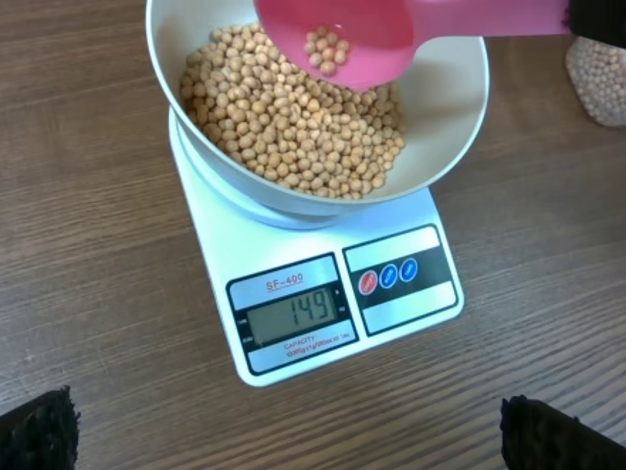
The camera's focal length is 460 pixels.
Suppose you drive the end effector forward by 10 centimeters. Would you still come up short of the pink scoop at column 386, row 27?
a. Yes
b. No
a
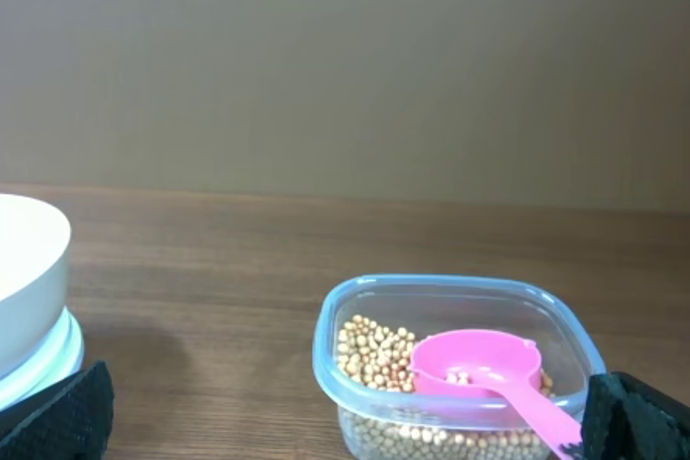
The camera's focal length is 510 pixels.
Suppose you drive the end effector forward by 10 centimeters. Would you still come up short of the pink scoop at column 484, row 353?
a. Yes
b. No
a
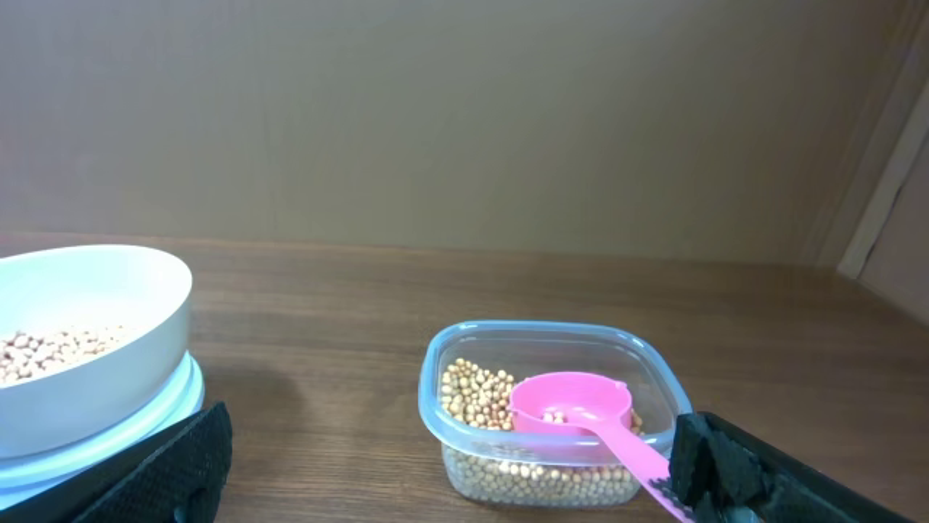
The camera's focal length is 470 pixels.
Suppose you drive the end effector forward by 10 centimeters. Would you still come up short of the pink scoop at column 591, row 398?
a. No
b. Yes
b
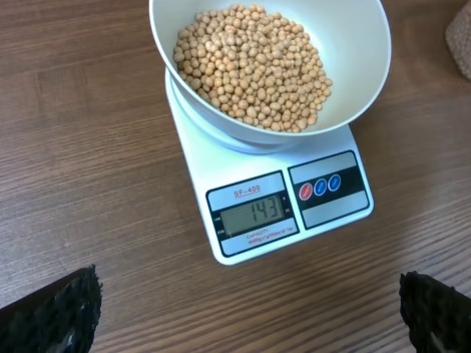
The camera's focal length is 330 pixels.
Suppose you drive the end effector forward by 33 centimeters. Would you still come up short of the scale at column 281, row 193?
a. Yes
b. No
b
